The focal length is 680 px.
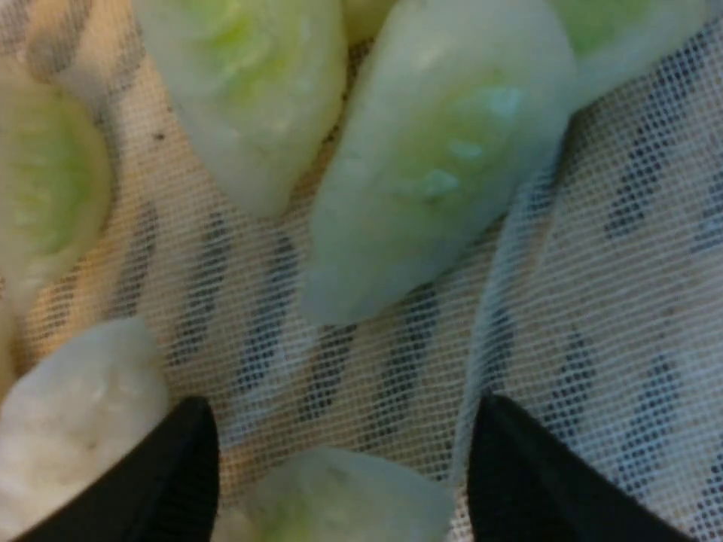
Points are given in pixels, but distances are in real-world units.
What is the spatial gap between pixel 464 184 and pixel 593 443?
48 mm

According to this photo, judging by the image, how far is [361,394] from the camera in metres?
0.120

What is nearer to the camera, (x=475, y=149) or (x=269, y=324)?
(x=475, y=149)

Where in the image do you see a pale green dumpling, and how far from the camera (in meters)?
(340, 496), 0.109 meters

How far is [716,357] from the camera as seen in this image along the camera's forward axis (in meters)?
0.110

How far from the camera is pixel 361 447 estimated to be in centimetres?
12.0

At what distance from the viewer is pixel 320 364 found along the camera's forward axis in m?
0.122

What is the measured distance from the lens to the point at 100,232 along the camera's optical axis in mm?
133

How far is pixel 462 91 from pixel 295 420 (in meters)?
0.064

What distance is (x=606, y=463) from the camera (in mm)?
112

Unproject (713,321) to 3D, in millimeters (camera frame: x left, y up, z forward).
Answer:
(-55, -8, 110)

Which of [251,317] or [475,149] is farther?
[251,317]

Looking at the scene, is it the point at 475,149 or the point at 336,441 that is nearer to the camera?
the point at 475,149

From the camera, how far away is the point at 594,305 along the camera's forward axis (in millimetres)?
114

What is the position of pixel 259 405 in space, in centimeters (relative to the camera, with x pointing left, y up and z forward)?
(1.9, -2.5, 12.4)

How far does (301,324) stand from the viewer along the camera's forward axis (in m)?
0.124

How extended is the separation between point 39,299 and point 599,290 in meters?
0.105
